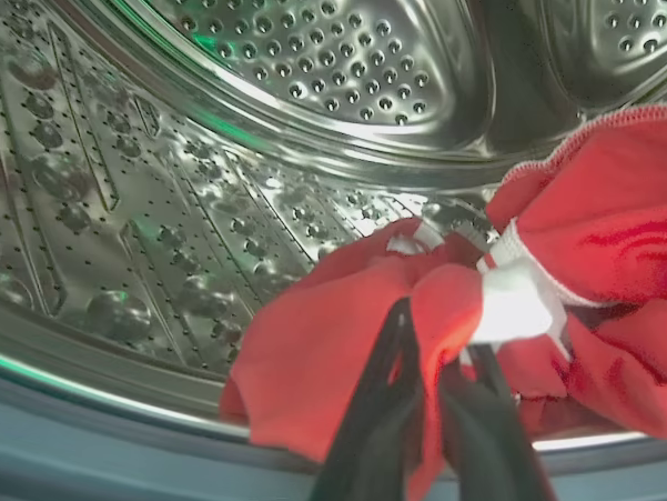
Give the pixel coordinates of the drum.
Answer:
[275, 2]

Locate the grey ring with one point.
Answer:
[54, 458]

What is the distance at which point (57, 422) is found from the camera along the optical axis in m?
0.16

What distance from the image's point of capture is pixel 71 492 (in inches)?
5.89

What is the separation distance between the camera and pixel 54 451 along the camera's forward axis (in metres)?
0.15

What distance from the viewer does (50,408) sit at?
162mm

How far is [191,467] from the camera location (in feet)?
0.55

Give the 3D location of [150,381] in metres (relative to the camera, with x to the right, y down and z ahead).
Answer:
(-0.057, 0.042, 0.186)

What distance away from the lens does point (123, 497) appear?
0.16 metres

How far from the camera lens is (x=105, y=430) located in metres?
0.17

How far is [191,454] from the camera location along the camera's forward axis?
6.75 inches
